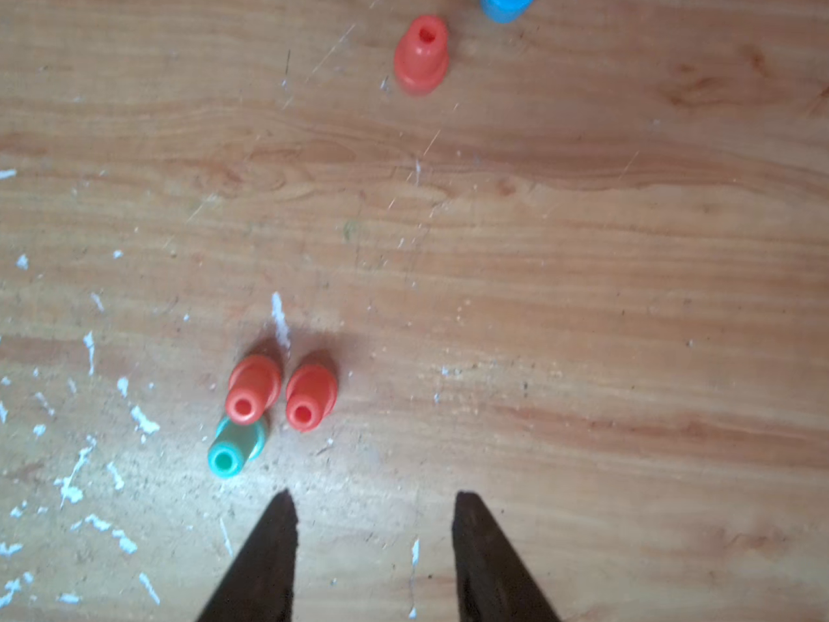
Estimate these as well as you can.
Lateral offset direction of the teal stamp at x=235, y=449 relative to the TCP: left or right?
left

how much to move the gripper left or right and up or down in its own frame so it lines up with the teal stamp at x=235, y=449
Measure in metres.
left 0.067 metres and down 0.072 metres

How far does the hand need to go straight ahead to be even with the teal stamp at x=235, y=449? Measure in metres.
0.084 metres

